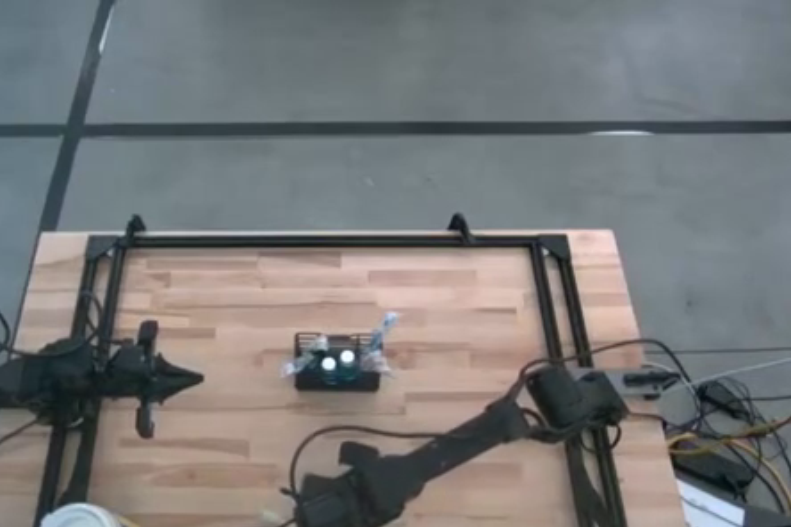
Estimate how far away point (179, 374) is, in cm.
91.1
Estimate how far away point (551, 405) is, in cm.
69.9
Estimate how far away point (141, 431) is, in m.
0.845
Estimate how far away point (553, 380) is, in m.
0.702
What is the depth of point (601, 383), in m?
0.892
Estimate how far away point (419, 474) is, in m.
0.707
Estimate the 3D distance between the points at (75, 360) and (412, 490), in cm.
49.0
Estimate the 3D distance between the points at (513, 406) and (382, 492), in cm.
19.5
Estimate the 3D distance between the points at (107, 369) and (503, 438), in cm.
58.1
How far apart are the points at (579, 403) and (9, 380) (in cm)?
79.3
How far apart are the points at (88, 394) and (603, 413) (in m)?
0.800
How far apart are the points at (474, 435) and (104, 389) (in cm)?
54.9
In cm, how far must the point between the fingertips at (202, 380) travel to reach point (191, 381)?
2.0
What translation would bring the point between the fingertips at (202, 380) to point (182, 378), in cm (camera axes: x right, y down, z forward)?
-3.1, -0.3, -0.4
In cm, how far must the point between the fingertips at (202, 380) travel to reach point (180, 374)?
3.6
